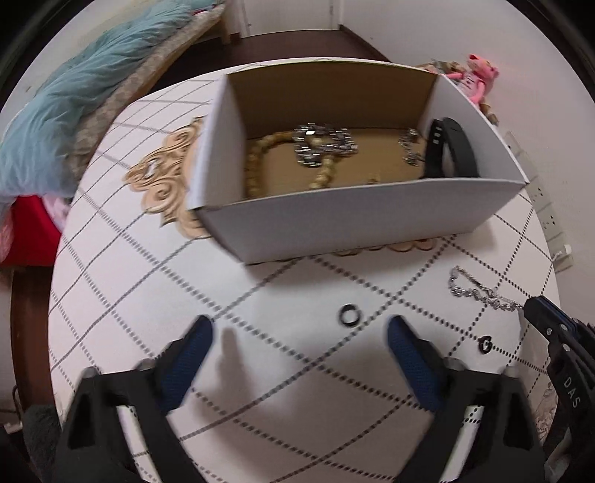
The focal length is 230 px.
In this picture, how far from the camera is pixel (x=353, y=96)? Maybe 14.7 centimetres.
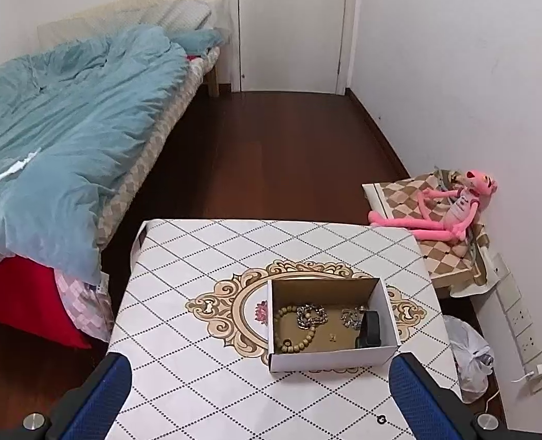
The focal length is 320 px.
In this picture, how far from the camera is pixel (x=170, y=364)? Maybe 41.3 centimetres.
